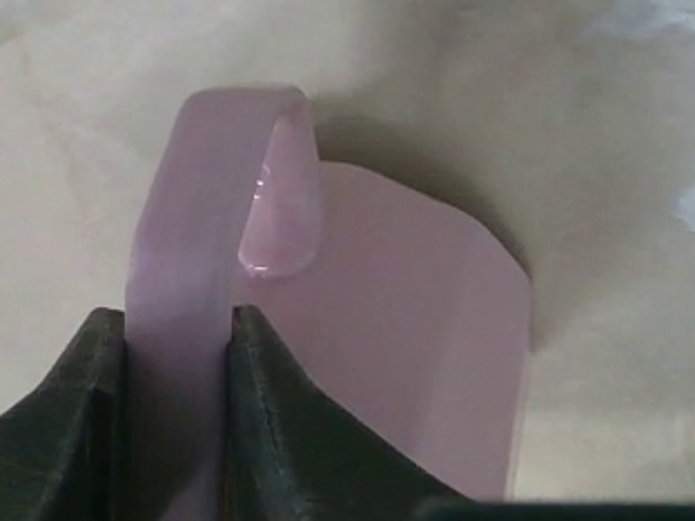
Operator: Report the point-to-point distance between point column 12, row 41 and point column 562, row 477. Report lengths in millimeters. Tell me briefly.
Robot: Just about 161 mm.
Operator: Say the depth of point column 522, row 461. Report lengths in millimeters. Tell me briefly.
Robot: 238 mm from the camera.
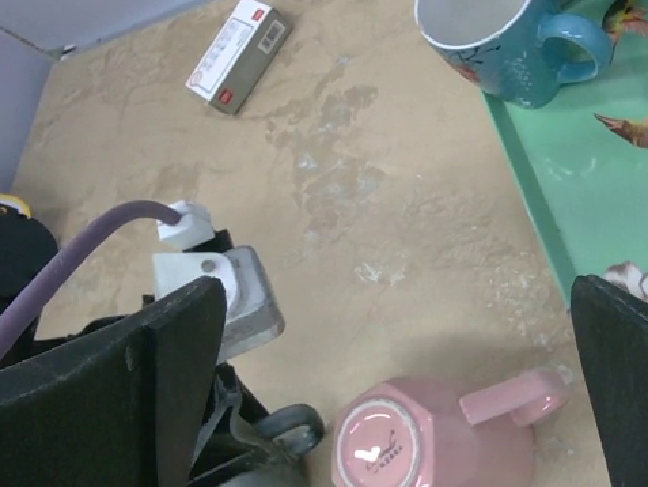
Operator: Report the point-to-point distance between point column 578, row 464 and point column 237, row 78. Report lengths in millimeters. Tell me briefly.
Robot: Just about 457 mm.
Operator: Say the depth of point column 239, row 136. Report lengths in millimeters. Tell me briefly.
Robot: 599 mm from the camera.
